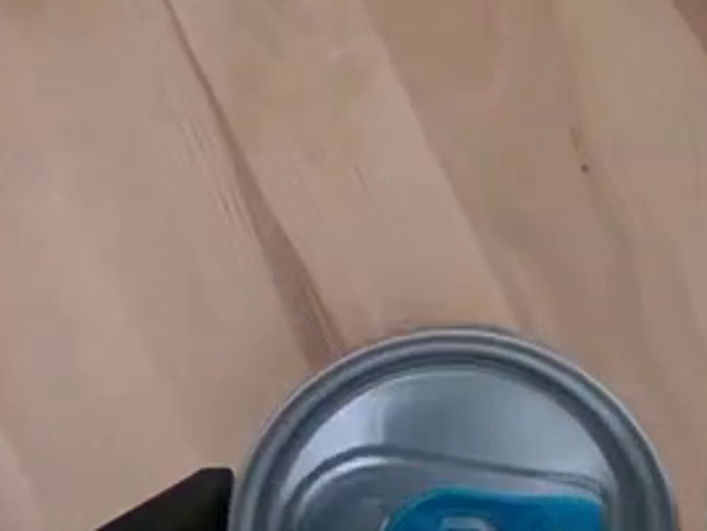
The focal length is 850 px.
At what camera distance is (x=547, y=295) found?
0.23m

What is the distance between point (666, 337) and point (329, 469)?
0.16 meters

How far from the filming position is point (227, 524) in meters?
0.10

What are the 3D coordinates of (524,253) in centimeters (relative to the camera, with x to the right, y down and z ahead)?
(4.6, -0.3, 22.7)

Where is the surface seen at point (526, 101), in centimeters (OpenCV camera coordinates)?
(4.7, -4.3, 22.9)

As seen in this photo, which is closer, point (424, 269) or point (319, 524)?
point (319, 524)

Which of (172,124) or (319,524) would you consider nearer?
(319,524)

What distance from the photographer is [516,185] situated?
0.747ft

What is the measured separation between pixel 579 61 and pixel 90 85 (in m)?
0.13

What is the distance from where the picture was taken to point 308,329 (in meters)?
0.23

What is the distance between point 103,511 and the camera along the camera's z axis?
230mm

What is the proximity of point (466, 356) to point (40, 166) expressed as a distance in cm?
17.6

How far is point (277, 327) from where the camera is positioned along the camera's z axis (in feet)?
0.75

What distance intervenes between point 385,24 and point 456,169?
0.04 meters

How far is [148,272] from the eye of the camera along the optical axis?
0.23 metres

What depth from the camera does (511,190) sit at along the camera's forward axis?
228 millimetres

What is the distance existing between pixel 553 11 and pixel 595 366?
0.311 ft

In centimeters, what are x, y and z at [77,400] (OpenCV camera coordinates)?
(-7.4, 3.7, 23.2)

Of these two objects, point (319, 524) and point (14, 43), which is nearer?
point (319, 524)

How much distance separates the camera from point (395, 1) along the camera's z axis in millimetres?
233

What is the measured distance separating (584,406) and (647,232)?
145 mm
